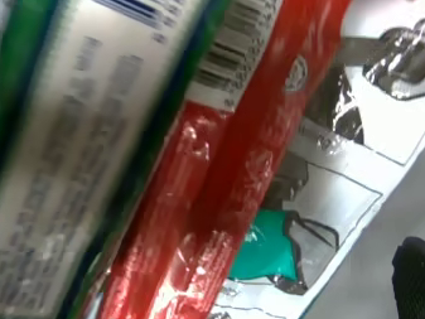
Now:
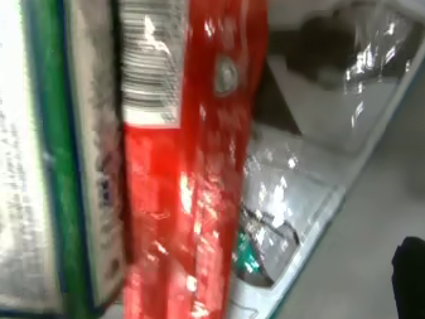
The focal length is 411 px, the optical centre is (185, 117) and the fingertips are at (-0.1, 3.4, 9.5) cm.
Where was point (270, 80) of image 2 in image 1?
[345, 85]
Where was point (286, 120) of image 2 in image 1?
[352, 128]
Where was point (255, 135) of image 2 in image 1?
[318, 142]
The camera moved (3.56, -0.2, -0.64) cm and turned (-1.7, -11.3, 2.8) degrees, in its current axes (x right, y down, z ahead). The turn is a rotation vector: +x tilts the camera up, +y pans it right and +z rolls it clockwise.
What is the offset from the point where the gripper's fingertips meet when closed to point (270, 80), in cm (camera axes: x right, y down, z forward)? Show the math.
Same point in image 1: (345, 85)
Lens distortion: small
Without the rotation = (345, 85) rotated by (1.7, 11.3, -2.8) degrees = (446, 58)
Disparity in x = 446 − 270 = 176 px
Pixels from centre = 446 − 185 = 261 px
Depth = (focal length × move right − pixels from centre × move ahead) ÷ disparity = (411 × 3.56 − 261 × (-0.64)) ÷ 176 = (1463.16 − (-167.04)) ÷ 176 = 1630.2 ÷ 176 = 9.3 cm
Right of the camera = (x − centre x) × depth ÷ focal length = (270 − 185) × 9.3 ÷ 411 = 1.9 cm
Down from the camera = (y − centre y) × depth ÷ focal length = (80 − 117) × 9.3 ÷ 411 = -0.8 cm
Offset = (right, down, depth) − fingertips = (1.9, -0.8, 9.3) − (-0.1, 3.4, 9.5) = (2.0, -4.2, -0.2) cm
Between the fingers? no
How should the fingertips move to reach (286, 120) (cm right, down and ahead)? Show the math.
Same point in image 1: (352, 128)
Lens distortion: small
Without the rotation = (352, 128) rotated by (1.7, 11.3, -2.8) degrees = (456, 105)
Disparity in x = 456 − 286 = 170 px
Pixels from centre = 456 − 185 = 271 px
Depth = (focal length × move right − pixels from centre × move ahead) ÷ disparity = (411 × 3.56 − 271 × (-0.64)) ÷ 170 = (1463.16 − (-173.44)) ÷ 170 = 1636.6 ÷ 170 = 9.6 cm
Right of the camera = (x − centre x) × depth ÷ focal length = (286 − 185) × 9.6 ÷ 411 = 2.4 cm
Down from the camera = (y − centre y) × depth ÷ focal length = (120 − 117) × 9.6 ÷ 411 = 0.1 cm
Offset = (right, down, depth) − fingertips = (2.4, 0.1, 9.6) − (-0.1, 3.4, 9.5) = (2.5, -3.3, 0.1) cm
Between the fingers? no
